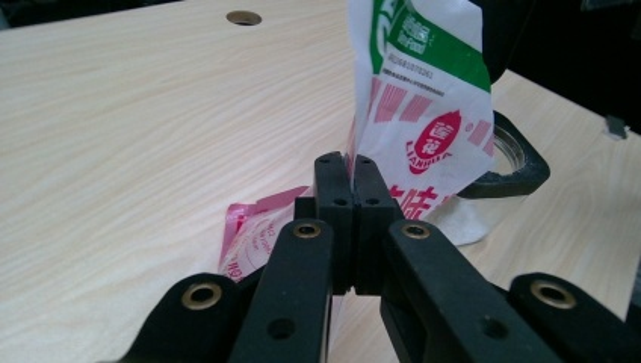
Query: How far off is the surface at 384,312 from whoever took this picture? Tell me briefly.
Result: Seen from the camera, the surface at 384,312 lies at a depth of 80 mm.
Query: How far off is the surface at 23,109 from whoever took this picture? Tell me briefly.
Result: Seen from the camera, the surface at 23,109 lies at a depth of 283 mm.
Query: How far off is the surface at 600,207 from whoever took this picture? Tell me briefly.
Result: Seen from the camera, the surface at 600,207 lies at a depth of 315 mm.
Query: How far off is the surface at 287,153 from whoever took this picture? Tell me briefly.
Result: Seen from the camera, the surface at 287,153 lies at a depth of 298 mm.
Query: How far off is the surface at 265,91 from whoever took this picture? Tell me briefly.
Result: Seen from the camera, the surface at 265,91 lies at a depth of 355 mm.
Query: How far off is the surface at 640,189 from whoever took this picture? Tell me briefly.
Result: Seen from the camera, the surface at 640,189 lies at a depth of 343 mm.
